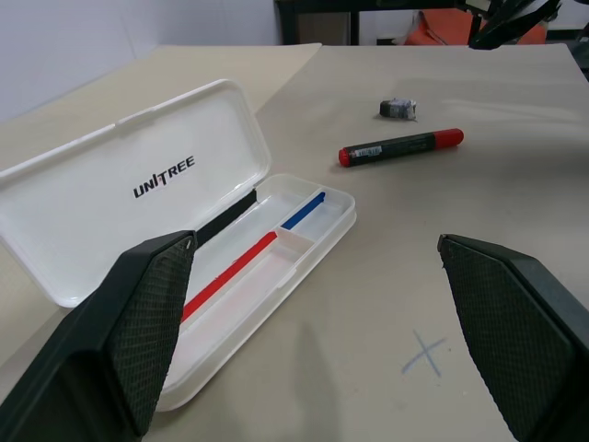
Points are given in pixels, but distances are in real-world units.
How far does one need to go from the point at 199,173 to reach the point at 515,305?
231 mm

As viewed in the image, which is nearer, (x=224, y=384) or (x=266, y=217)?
(x=224, y=384)

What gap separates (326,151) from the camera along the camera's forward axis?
375mm

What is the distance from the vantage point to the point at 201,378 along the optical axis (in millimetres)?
183

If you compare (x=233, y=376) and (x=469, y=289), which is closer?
(x=469, y=289)

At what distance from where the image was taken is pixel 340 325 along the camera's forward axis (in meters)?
0.214

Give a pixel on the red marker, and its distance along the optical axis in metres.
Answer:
(400, 148), 0.337 metres

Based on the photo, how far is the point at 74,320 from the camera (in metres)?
0.060

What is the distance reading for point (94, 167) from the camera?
20.0cm

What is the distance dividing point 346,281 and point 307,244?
3.5 cm

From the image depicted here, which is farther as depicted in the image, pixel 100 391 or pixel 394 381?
pixel 394 381

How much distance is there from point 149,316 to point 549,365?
72 millimetres

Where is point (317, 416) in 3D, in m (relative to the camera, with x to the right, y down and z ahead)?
(0.011, 0.094, 0.175)

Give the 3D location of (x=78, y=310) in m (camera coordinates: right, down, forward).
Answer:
(-0.037, 0.015, 0.062)

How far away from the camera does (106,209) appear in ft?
0.693

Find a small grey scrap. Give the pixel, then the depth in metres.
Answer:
[398,108], 0.409 metres

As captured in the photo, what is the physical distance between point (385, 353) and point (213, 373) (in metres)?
0.093

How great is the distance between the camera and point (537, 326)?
63 mm

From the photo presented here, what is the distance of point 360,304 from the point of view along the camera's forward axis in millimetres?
224
